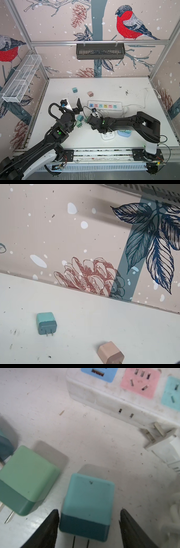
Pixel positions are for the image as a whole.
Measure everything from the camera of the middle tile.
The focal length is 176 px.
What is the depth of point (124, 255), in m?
0.611
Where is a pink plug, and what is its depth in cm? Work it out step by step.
Location: (110, 355)
Edges: (103, 363), (120, 350)
Size in the image = sqrt((120 - 103)**2 + (363 - 350)**2) = 21 px
Real size ~ 4.6 cm
Depth = focal length * real size / size in the image = 176 * 4.6 / 21 = 38.6 cm
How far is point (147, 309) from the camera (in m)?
0.624
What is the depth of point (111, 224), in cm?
56.9
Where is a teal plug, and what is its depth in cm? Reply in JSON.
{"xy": [46, 323], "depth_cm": 41.3}
